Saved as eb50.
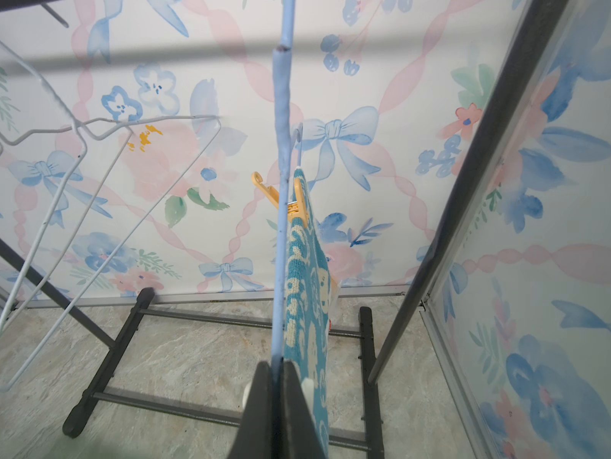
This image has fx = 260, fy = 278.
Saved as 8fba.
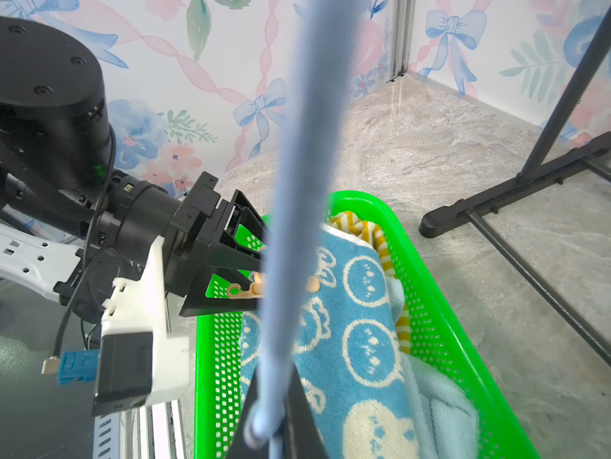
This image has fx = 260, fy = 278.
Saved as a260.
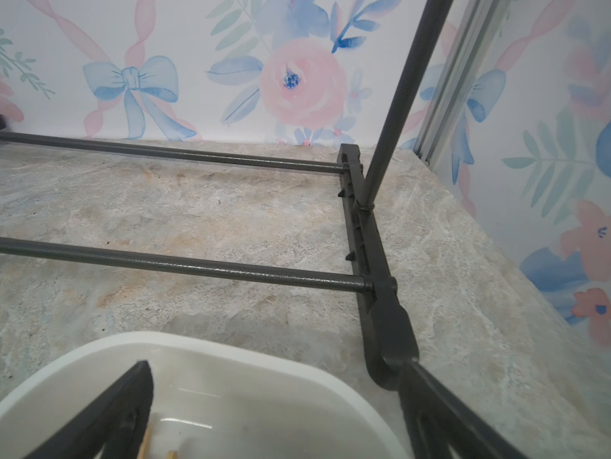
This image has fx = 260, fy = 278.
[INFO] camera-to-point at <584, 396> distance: 20 centimetres.
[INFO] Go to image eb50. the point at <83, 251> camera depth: 59 centimetres.
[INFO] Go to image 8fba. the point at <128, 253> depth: 17 centimetres.
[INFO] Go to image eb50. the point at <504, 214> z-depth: 45 centimetres.
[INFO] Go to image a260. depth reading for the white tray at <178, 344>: 12 centimetres.
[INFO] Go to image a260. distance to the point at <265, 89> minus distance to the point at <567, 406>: 23 centimetres.
